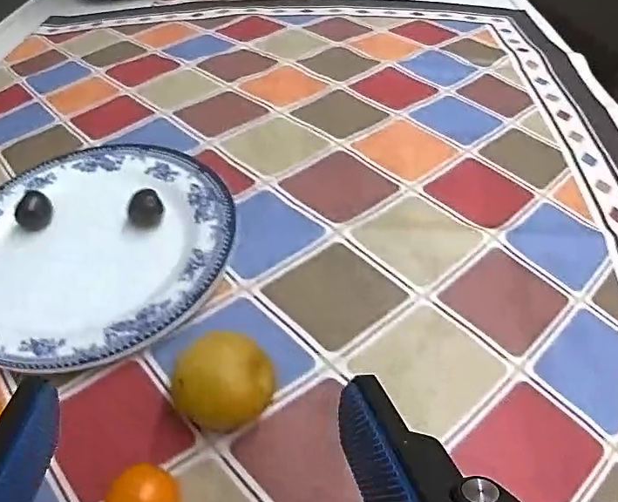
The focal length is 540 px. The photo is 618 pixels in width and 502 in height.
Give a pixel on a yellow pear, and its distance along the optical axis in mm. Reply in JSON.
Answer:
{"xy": [221, 381], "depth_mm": 231}

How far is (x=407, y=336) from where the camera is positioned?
300mm

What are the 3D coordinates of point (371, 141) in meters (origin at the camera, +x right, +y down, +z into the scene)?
(0.054, -0.089, 0.438)

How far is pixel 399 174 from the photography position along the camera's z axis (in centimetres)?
40.6

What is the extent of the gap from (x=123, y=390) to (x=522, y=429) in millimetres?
215

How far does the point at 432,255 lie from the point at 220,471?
19.0cm

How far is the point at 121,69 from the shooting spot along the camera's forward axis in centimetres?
55.8

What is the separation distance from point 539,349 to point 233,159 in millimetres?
269

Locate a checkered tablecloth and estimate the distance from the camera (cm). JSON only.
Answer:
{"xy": [452, 197], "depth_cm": 38.9}

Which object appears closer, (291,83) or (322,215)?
(322,215)

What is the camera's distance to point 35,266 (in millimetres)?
335

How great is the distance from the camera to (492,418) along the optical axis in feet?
0.86

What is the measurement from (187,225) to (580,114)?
39.8cm

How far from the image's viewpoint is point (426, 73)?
533 mm

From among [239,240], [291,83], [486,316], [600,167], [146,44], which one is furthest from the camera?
[146,44]

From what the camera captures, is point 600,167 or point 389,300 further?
point 600,167

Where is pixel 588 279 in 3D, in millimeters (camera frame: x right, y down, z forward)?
(192, 19, 330)

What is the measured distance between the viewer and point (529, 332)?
0.30m

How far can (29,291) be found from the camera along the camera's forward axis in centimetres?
31.7
